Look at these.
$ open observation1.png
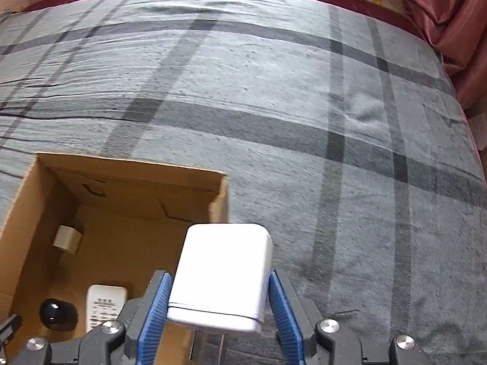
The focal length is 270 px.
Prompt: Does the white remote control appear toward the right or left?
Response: left

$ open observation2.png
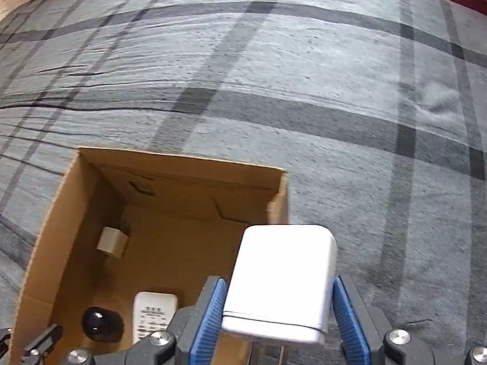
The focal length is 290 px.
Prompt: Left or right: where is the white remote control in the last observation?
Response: left

